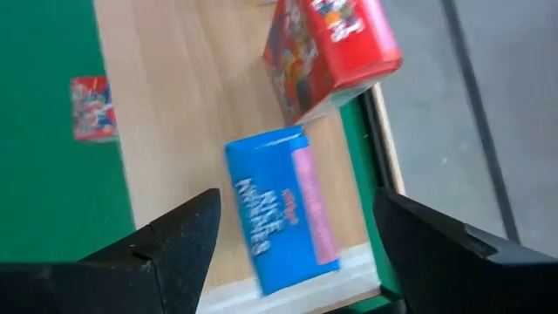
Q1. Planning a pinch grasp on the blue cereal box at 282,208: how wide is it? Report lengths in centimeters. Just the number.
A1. 4.0

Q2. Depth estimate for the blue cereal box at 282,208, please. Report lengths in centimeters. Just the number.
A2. 13.2

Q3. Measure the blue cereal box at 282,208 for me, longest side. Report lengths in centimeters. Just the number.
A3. 7.0

